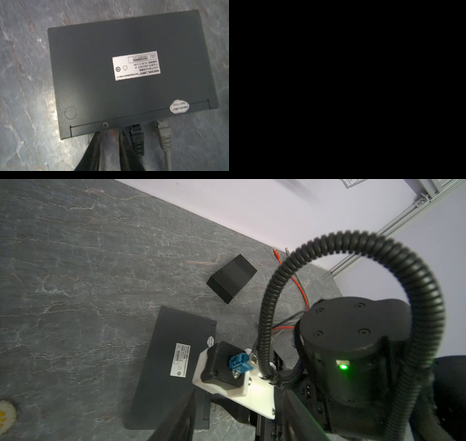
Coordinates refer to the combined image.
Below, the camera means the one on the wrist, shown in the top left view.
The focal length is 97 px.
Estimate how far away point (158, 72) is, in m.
0.10
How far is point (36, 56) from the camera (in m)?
0.12
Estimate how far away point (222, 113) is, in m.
0.12
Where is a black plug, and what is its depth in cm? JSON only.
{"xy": [136, 137], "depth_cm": 9.8}
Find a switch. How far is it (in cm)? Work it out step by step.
Pixel: (119, 91)
Edge pixels: (53, 84), (208, 54)
Size in the image = √((208 − 53)² + (84 − 54)²) = 158 px
Physical size ≈ 16.2 cm
Distance from the camera = focal length × physical size / size in the image = 97 × 16.2 / 158 = 9.9 cm
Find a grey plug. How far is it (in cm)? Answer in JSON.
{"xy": [163, 136], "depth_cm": 10.3}
